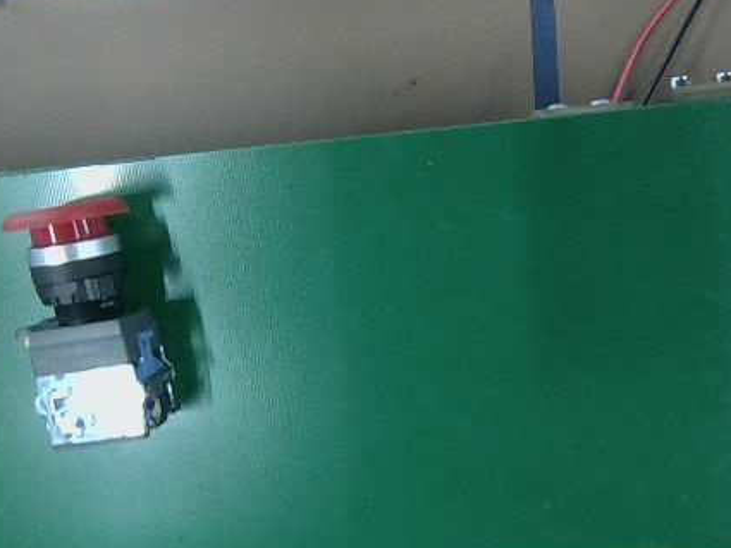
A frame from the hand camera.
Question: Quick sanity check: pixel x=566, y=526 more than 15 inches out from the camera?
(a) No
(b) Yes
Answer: a

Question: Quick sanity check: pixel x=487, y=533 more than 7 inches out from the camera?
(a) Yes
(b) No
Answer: a

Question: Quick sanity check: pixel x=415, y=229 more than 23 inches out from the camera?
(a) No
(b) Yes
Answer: a

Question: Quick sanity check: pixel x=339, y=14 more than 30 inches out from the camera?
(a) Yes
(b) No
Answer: b

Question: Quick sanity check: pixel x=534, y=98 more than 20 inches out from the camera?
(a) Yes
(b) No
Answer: b

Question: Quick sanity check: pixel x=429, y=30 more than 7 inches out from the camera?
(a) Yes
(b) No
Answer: a

